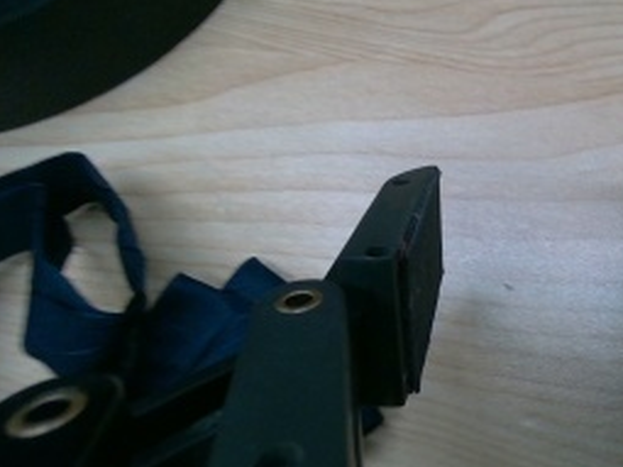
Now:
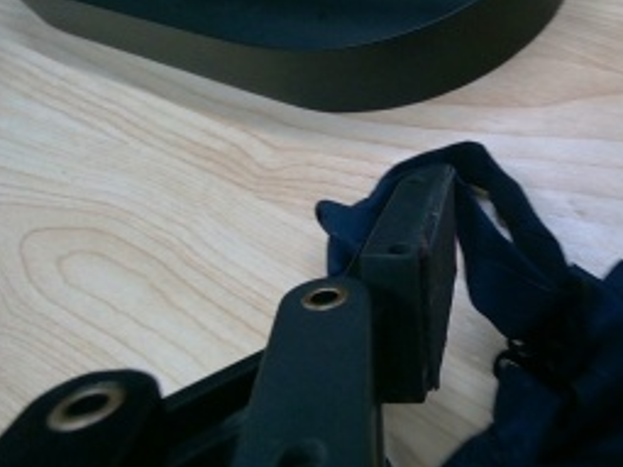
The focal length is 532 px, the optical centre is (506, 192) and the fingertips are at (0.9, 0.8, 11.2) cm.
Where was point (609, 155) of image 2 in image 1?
[263, 143]
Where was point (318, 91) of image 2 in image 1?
out of view
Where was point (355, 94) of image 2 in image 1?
out of view
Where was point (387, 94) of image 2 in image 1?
[9, 109]
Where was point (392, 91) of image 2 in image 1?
[15, 105]
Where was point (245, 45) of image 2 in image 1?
out of view
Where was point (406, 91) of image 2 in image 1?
[36, 103]
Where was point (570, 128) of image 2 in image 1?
[225, 120]
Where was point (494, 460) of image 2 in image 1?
out of view
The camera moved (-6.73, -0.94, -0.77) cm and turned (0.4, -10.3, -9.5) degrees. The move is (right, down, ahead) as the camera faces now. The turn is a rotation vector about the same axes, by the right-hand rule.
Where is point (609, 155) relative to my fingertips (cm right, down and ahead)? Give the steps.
In image 1: (263, 143)
Lens distortion: small
With the camera's turn undone = (263, 143) rotated by (-0.4, 10.3, 9.5) degrees = (381, 120)
Disparity in x = 381 - 609 = -228 px
Pixels from centre = 381 - 506 = -125 px
Depth = (focal length × move right - pixels from centre × move ahead) / disparity = (532 × (-6.73) - (-125) × (-0.77)) / (-228) = (-3580.36 - 96.25) / (-228) = -3676.61 / (-228) = 16.1 cm
Right of the camera = (x - centre x) × depth / focal length = (609 - 506) × 16.1 / 532 = 3.1 cm
Down from the camera = (y - centre y) × depth / focal length = (155 - 192) × 16.1 / 532 = -1.1 cm
Offset = (right, down, depth) - fingertips = (3.1, -1.1, 16.1) - (0.9, 0.8, 11.2) = (2.2, -1.9, 4.9) cm
Would the fingertips close on that exact spot? no
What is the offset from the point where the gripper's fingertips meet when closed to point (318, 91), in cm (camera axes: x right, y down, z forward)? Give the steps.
In image 1: out of view, so can't triangulate
Depth ≈ 17.8 cm
Right of the camera = (x - centre x) × depth / focal length = (318 - 506) × 17.8 / 532 = -6.3 cm
Down from the camera = (y - centre y) × depth / focal length = (91 - 192) × 17.8 / 532 = -3.4 cm
Offset = (right, down, depth) - fingertips = (-6.3, -3.4, 17.8) - (0.9, 0.8, 11.2) = (-7.2, -4.2, 6.6) cm
Would the fingertips close on that exact spot? no
